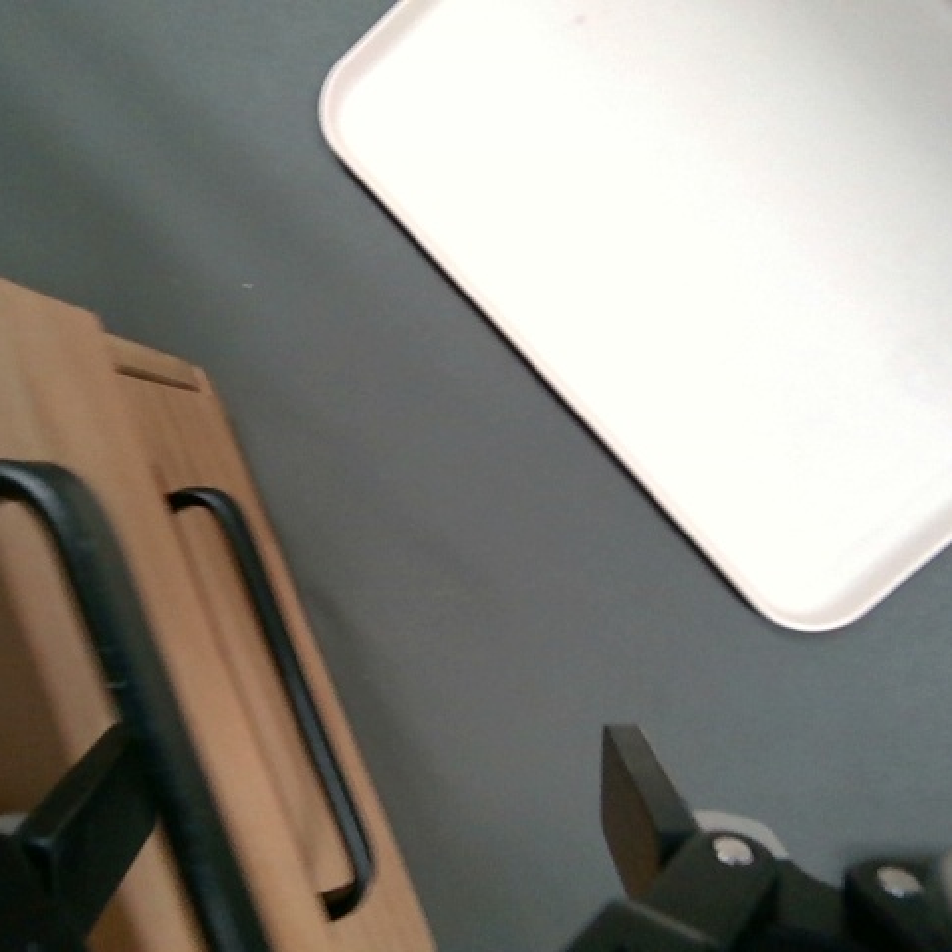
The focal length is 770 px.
the handle at pixel column 207, row 496 lateral side relative to the gripper:
left
the handle at pixel column 207, row 496 approach-axis distance ahead of gripper:
14.4 cm
